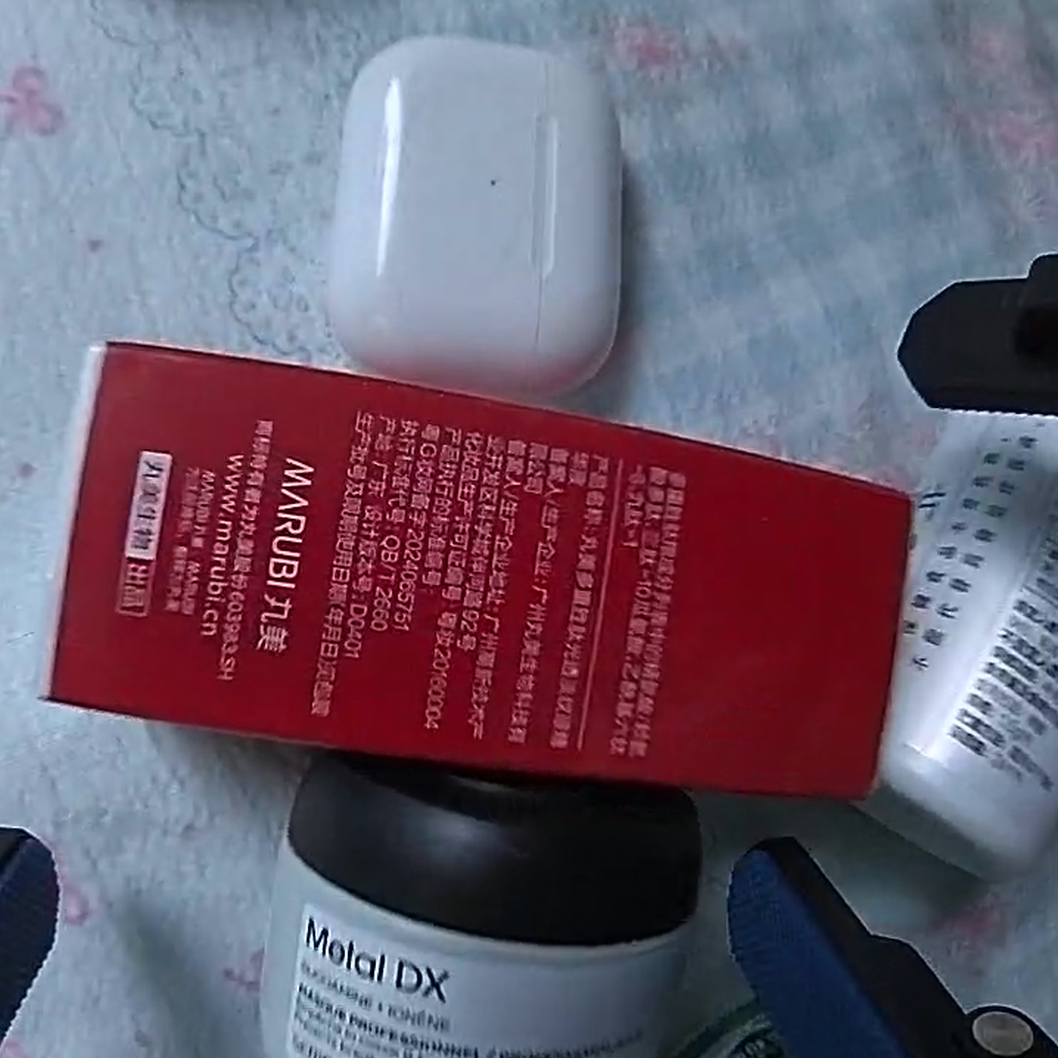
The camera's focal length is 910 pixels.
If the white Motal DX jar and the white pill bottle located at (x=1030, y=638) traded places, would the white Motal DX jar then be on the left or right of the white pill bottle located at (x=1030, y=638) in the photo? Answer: right
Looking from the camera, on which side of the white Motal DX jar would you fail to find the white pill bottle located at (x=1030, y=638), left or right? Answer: left
